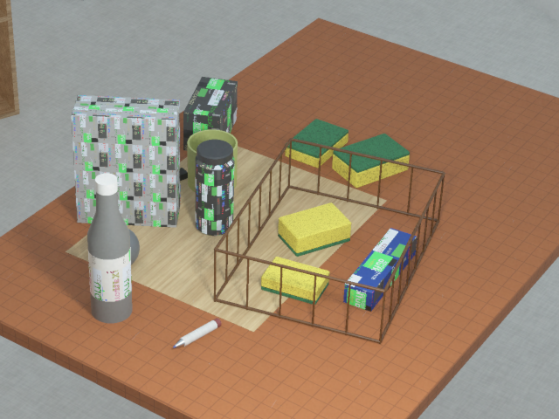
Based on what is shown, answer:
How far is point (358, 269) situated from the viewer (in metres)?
2.166

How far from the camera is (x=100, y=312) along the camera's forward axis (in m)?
2.093

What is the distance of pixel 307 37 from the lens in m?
2.842

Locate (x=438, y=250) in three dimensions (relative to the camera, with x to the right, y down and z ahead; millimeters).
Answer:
(250, 65, 2274)

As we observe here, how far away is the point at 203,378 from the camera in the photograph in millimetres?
2010

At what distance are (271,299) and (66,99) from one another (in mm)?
2434

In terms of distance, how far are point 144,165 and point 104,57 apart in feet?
8.247

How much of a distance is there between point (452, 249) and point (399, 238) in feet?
0.327

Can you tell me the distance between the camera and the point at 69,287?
7.110 ft

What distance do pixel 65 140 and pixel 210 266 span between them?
2.130m

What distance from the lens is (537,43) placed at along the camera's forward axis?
15.954 feet

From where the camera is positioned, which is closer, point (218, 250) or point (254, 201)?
point (218, 250)

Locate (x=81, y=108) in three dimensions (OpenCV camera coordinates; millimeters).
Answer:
(-301, -153, 2206)

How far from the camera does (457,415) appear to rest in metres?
3.351

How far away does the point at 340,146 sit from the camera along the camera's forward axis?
2.504m

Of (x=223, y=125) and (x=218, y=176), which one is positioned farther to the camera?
(x=223, y=125)

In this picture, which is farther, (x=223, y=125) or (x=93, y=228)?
(x=223, y=125)

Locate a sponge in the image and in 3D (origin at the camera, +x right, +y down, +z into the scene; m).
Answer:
[314,229], at (0.053, 0.030, 2.247)
